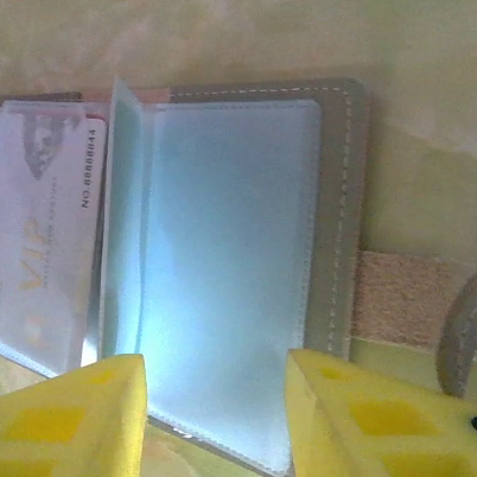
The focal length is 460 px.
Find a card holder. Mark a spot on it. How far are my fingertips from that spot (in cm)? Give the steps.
Where the fingertips would meet: pixel (216, 374), depth ≈ 9.3 cm
Card holder: pixel (212, 180), depth ≈ 12.7 cm
Ahead = object depth - fingertip depth = 12.7 - 9.3 = 3.4 cm
Right of the fingertips ≈ 0.0 cm
Down from the fingertips ≈ -4.0 cm
Total distance = √(ahead² + right² + down²) = √(3.4² + 0.0² + (-4.0)²) = 5.2 cm
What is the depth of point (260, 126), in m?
0.122
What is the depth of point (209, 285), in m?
0.127
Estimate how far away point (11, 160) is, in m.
0.168
